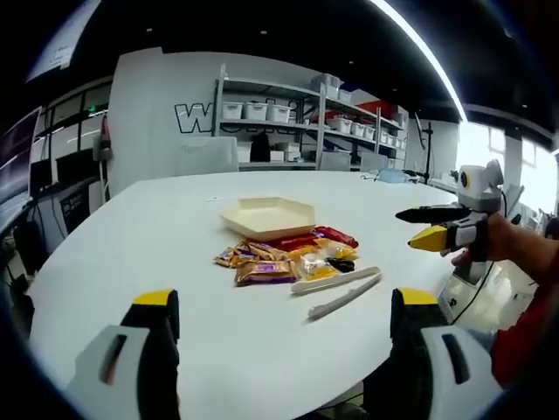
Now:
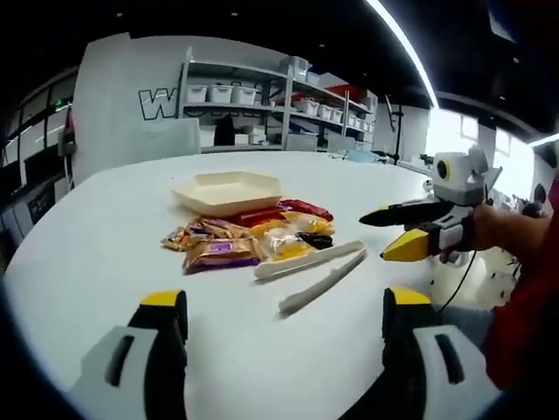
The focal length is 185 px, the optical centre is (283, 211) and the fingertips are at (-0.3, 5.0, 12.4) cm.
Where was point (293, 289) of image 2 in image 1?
[318, 302]
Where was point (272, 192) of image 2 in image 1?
[308, 219]
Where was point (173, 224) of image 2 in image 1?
[223, 244]
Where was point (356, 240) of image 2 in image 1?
[374, 266]
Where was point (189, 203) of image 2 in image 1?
[236, 227]
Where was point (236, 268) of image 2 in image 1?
[277, 284]
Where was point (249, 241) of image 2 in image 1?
[287, 263]
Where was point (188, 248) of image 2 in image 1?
[238, 266]
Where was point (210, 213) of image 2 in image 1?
[255, 237]
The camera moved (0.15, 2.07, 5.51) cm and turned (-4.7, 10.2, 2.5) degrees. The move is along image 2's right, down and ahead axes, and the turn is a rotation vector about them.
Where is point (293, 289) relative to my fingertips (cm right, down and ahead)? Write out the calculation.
Same point in image 1: (318, 302)
Lens distortion: small
Without the rotation = (318, 302) rotated by (4.7, -10.2, -2.5) degrees = (287, 282)
Disparity in y = 282 − 289 = -7 px, too small to triangulate
Estimated depth ≈ 16.1 cm
Right of the camera ≈ 0.9 cm
Down from the camera ≈ 7.2 cm
From the fingertips = (right, down, depth) − fingertips = (0.9, 7.2, 16.1) − (-0.3, 5.0, 12.4) = (1.2, 2.2, 3.7) cm
Between the fingers? no
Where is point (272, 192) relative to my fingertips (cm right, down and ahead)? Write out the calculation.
Same point in image 1: (308, 219)
Lens distortion: too large to triangulate
Estimated depth ≈ 37.6 cm
Right of the camera = (x − centre x) × depth ÷ focal length = (272 − 283) × 37.6 ÷ 185 = -2.2 cm
Down from the camera = (y − centre y) × depth ÷ focal length = (192 − 211) × 37.6 ÷ 185 = -3.9 cm
From the fingertips = (right, down, depth) − fingertips = (-2.2, -3.9, 37.6) − (-0.3, 5.0, 12.4) = (-1.9, -8.9, 25.2) cm
Between the fingers? no
